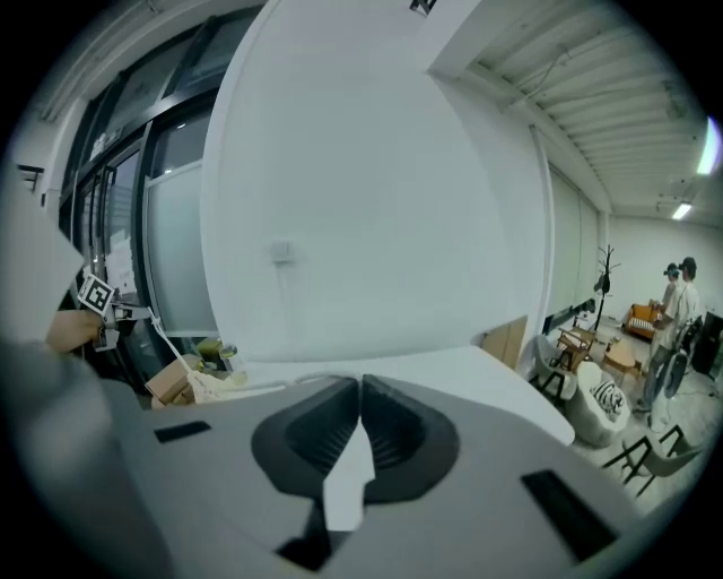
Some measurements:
3D dist the spot at pixel (x=281, y=348) to the spot at pixel (x=331, y=192) - 72.7 centimetres
the spot at pixel (x=419, y=170) depth (from camera) - 67.8 centimetres
direct distance the spot at pixel (x=419, y=170)–the spot at pixel (x=351, y=170) - 32.0 centimetres
